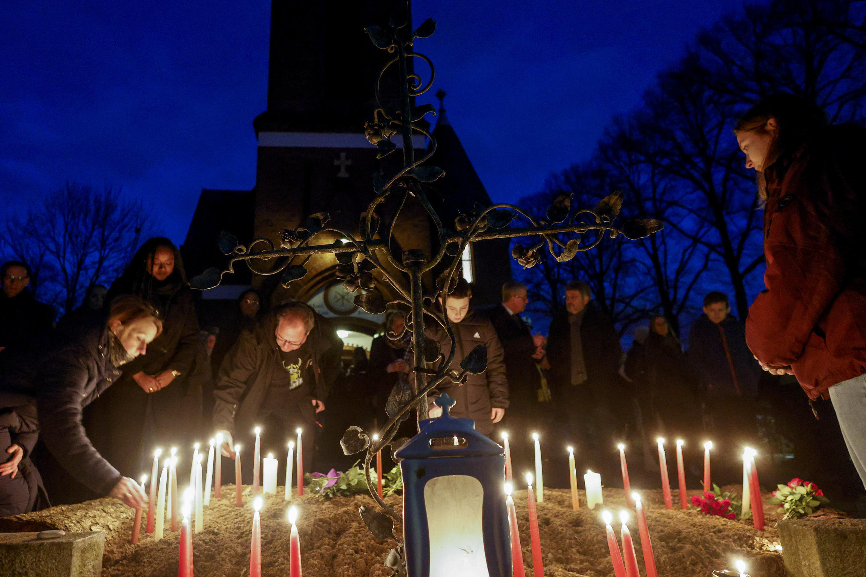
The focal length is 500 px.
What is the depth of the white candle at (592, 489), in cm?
311.5
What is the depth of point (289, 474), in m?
3.26
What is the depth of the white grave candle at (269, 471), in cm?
332.8
